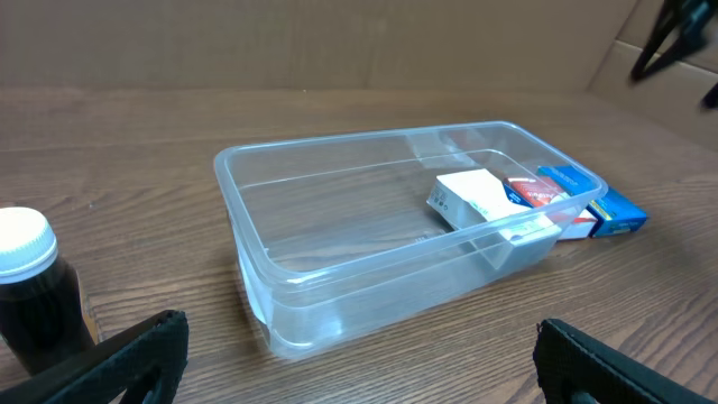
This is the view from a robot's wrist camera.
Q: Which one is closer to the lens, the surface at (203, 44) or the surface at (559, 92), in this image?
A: the surface at (203, 44)
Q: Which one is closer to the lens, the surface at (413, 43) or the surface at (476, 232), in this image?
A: the surface at (476, 232)
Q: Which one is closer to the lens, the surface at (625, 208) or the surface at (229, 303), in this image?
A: the surface at (229, 303)
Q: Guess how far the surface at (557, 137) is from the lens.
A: around 26.0 inches
